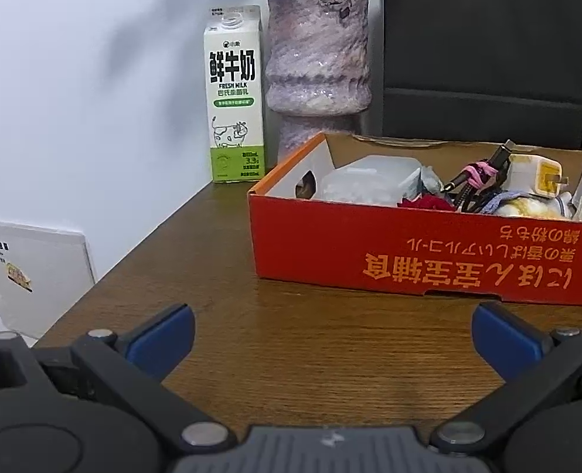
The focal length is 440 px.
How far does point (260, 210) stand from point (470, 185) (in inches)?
7.22

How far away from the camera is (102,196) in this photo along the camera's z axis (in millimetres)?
779

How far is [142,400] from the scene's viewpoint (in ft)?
0.24

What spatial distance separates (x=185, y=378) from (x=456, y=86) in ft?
1.39

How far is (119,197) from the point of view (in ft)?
2.53

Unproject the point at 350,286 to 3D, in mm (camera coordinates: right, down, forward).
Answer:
(44, 38, 327)

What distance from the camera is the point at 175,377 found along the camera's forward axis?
0.820ft

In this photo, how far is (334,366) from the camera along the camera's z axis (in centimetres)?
25.6

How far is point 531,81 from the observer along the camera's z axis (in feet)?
1.42

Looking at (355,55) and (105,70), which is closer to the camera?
(355,55)

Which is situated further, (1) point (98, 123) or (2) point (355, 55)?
(1) point (98, 123)

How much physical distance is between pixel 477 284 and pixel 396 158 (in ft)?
0.49

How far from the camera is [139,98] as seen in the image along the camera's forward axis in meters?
0.68

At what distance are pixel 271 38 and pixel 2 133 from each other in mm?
678

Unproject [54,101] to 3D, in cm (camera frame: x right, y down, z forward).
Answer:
(-46.0, -24.4, 72.2)

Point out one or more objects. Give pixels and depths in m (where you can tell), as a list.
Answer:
- milk carton [234, 99]: 0.539 m
- black paper bag [486, 35]: 0.433 m
- orange cardboard box [456, 258]: 0.288 m
- clear plastic case [368, 181]

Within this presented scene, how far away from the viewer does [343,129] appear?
1.716ft

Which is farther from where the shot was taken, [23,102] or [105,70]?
[23,102]
